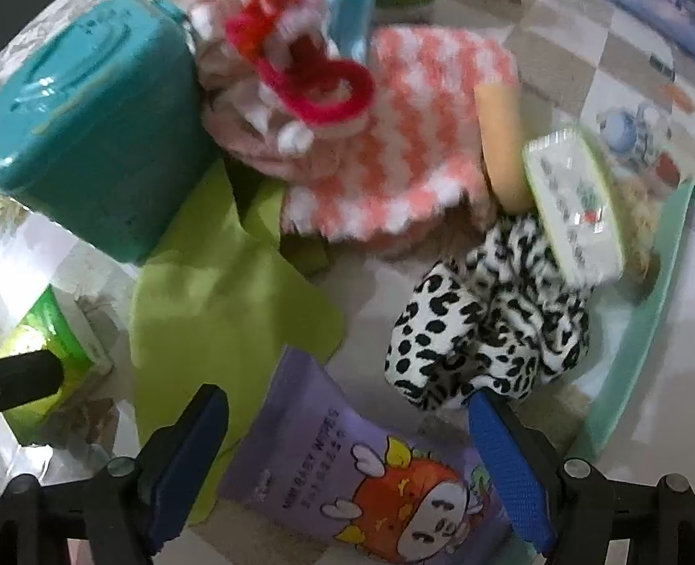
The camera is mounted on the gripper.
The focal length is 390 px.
The distance separating the surface at (x=128, y=419) and the surface at (x=311, y=408) is roughly 0.086 m.
The distance separating the surface at (x=526, y=86) and the surface at (x=637, y=243) is roughly 0.106 m.
The distance separating the surface at (x=358, y=335) and the surface at (x=158, y=306) is roughly 0.083 m.
